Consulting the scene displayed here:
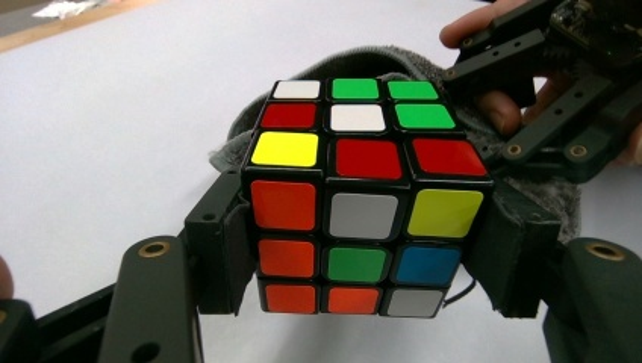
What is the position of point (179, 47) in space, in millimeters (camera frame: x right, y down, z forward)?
(-134, -127, 309)

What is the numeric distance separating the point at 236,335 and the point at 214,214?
0.299 feet

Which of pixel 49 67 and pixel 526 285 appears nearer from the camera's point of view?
pixel 526 285

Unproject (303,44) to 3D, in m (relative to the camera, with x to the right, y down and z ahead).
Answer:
(-0.017, -0.135, 0.323)

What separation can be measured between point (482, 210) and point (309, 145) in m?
0.042

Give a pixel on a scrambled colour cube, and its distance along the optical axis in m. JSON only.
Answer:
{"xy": [364, 152], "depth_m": 0.078}

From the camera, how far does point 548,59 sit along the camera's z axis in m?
0.158

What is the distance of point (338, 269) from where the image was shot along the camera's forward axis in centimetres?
8.7

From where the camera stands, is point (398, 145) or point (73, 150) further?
point (73, 150)

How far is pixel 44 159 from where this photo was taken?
201mm

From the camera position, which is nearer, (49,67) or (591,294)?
(591,294)

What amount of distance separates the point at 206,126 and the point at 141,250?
7.05 inches

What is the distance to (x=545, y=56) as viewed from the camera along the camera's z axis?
0.518 ft

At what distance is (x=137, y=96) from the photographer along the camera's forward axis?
0.826ft

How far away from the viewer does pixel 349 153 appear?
7.8cm

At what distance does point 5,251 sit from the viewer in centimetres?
15.8

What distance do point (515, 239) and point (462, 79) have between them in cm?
13.4

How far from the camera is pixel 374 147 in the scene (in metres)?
0.080
